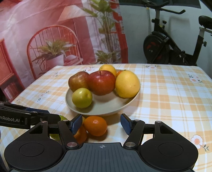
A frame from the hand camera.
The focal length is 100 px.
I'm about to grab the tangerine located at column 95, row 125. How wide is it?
1.6 in.
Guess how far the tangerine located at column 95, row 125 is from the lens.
6.2 in.
